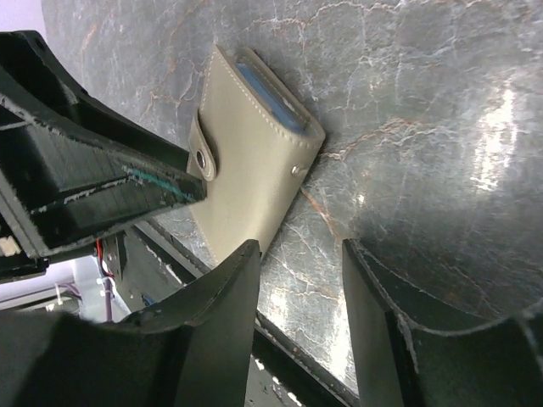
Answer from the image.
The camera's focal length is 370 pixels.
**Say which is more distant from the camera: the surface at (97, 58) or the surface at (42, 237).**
The surface at (97, 58)

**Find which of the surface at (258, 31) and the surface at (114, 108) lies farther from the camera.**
The surface at (114, 108)

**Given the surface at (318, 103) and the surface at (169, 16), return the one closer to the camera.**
The surface at (318, 103)

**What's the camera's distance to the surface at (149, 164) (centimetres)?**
19.3 cm

